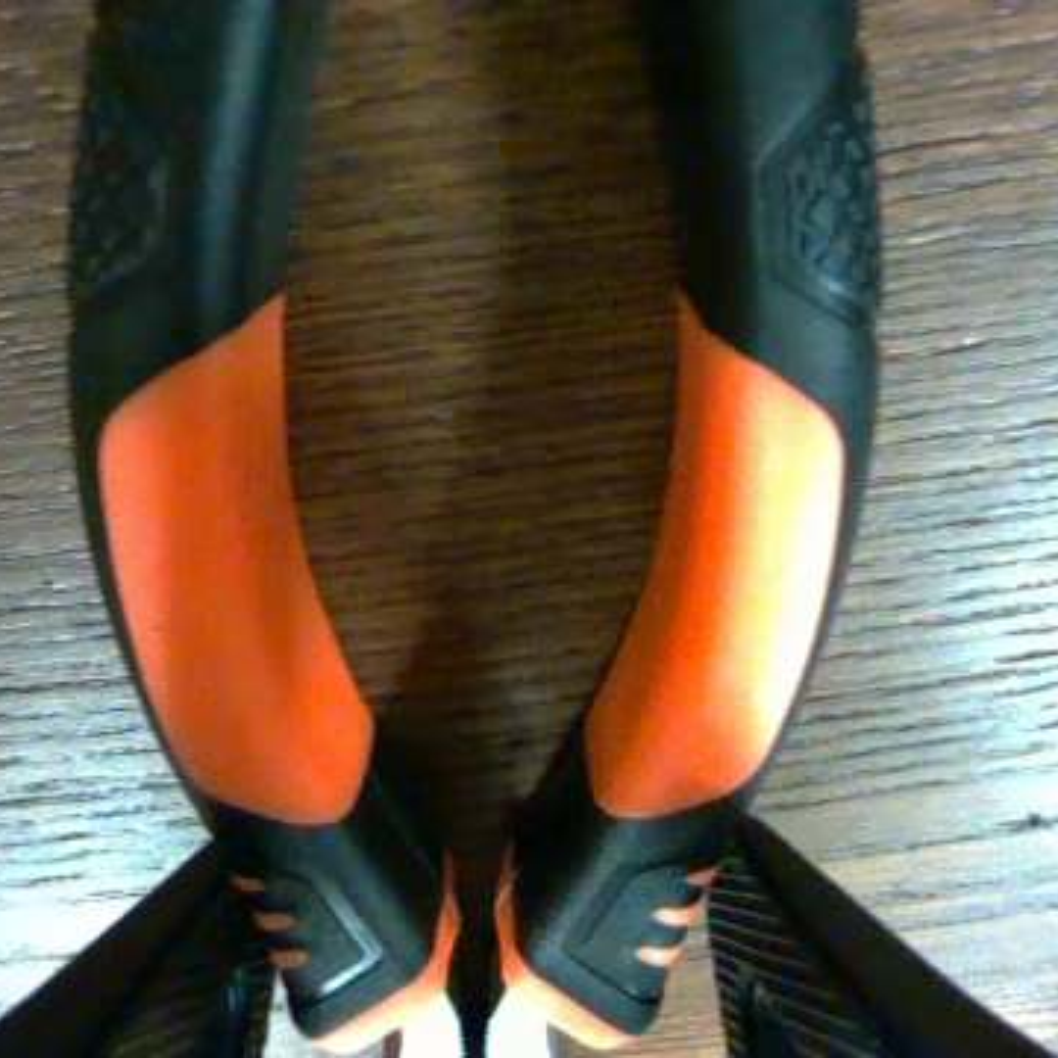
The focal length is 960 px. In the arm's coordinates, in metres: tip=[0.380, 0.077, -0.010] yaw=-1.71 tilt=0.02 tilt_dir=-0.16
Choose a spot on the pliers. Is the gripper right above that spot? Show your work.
Pliers: at (333, 865)
Where the gripper would land: (493, 868)
Offset right in the image ≈ -0.011 m
Offset up in the image ≈ 0.017 m
Image right, in the arm's axes = (cos(yaw), sin(yaw)) = (cos(-1.71), sin(-1.71)) = (-0.139, -0.990)
Image up, in the arm's axes = (-sin(yaw), cos(yaw)) = (0.990, -0.139)
Move = offset right × image right + offset up × image up = -0.011 × (-0.139, -0.990) + 0.017 × (0.990, -0.139) = (0.018, 0.009) m
Goal = tip + move = (0.380, 0.077) + (0.018, 0.009) = (0.398, 0.086) m
Length of the move = √(0.018² + 0.009²) = 0.02012 m
Lined up (within 0.02 m)? 0.02012 ≥ 0.02, so no
